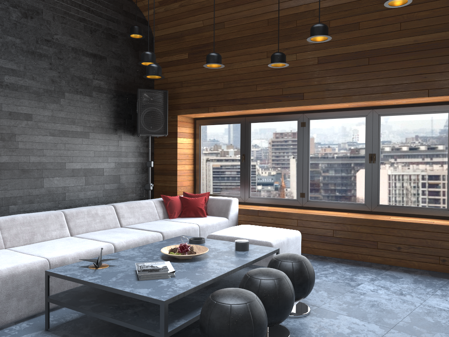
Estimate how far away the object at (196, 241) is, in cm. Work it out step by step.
Opposite edges: (188, 240), (205, 240)
Physical span ≈ 15.8 cm
Apparent span = 205 - 188 = 17 px
Focal length ≈ 390 px
Distance from the camera = focal length · physical span / apparent span = 390 · 15.8 / 17 = 362.5 cm
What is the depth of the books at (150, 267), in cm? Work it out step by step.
Opposite edges: (136, 270), (168, 267)
Physical span ≈ 22.5 cm
Apparent span = √((168 - 136)² + (270 - 267)²) = 32 px
Distance from the camera = focal length · physical span / apparent span = 390 · 22.5 / 32 = 274.2 cm
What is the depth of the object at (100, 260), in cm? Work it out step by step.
Opposite edges: (79, 260), (117, 258)
Physical span ≈ 28.4 cm
Apparent span = √((117 - 79)² + (260 - 258)²) = 38 px
Distance from the camera = focal length · physical span / apparent span = 390 · 28.4 / 38 = 291.5 cm
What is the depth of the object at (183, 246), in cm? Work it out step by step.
Opposite edges: (182, 236), (182, 254)
Physical span ≈ 15.2 cm
Apparent span = 254 - 236 = 18 px
Distance from the camera = focal length · physical span / apparent span = 390 · 15.2 / 18 = 329.3 cm
